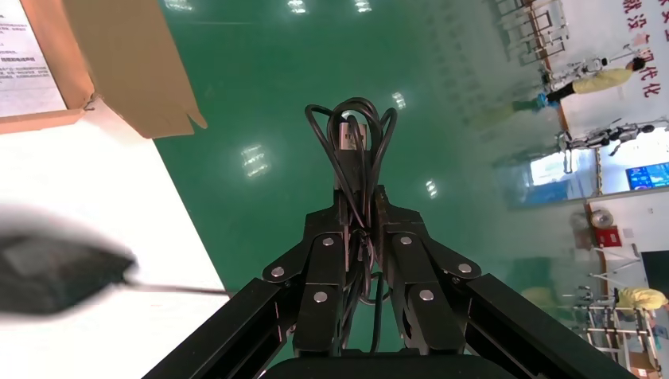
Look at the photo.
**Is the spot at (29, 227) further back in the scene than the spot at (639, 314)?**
nope

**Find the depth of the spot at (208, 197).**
around 50.8 cm

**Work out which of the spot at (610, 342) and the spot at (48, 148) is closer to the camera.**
the spot at (48, 148)

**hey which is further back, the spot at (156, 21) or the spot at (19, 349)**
the spot at (156, 21)

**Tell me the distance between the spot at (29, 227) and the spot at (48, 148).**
around 8.0 cm

